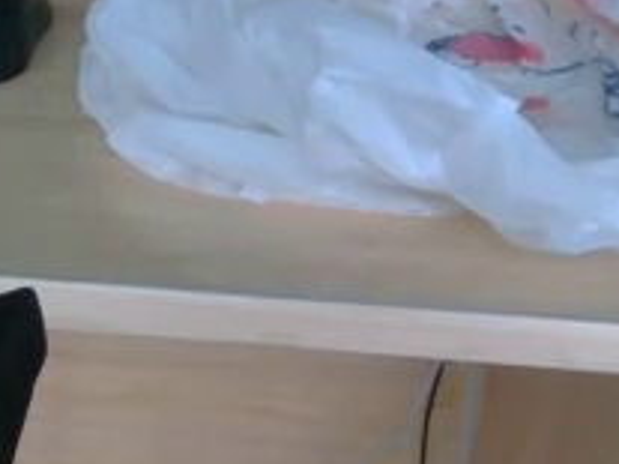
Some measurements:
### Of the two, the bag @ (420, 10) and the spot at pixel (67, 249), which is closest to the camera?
the spot at pixel (67, 249)

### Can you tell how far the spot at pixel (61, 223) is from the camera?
33.1 cm

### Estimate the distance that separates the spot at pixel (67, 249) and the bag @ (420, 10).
26.7 cm

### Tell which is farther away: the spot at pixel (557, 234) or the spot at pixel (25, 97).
the spot at pixel (25, 97)

